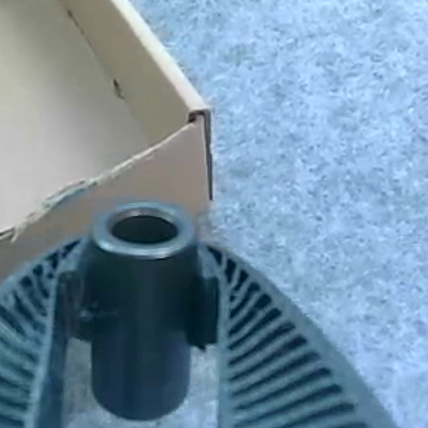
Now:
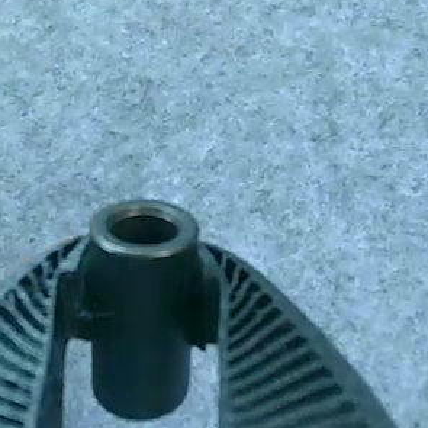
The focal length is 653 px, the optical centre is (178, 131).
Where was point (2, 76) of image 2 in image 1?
[318, 45]
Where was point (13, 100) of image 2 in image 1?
[326, 73]
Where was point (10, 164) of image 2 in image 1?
[311, 136]
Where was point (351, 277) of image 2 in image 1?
out of view
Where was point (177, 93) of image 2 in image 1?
out of view
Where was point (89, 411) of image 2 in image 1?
hidden
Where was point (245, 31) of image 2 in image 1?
out of view
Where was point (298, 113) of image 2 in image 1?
out of view
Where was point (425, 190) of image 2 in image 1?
out of view
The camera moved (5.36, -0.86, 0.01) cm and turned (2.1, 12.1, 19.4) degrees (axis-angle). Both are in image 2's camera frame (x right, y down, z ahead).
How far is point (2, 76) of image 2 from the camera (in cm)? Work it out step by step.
Match in image 1: (318, 45)
Lens distortion: small
Without the rotation = (318, 45) rotated by (-2.1, -12.1, -19.4) degrees = (149, 52)
Shift in x = 149 - 2 = 147 px
Pixels from centre = 149 - 178 = -29 px
Depth = (focal length * move right - pixels from centre * move ahead) / shift = (653 * 5.36 - (-29) * 0.01) / 147 = (3500.08 - (-0.29)) / 147 = 3500.37 / 147 = 23.8 cm
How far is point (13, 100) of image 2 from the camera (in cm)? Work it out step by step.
Match in image 1: (326, 73)
Lens distortion: small
Without the rotation = (326, 73) rotated by (-2.1, -12.1, -19.4) degrees = (165, 76)
Shift in x = 165 - 13 = 152 px
Pixels from centre = 165 - 178 = -13 px
Depth = (focal length * move right - pixels from centre * move ahead) / shift = (653 * 5.36 - (-13) * 0.01) / 152 = (3500.08 - (-0.13)) / 152 = 3500.21 / 152 = 23.0 cm
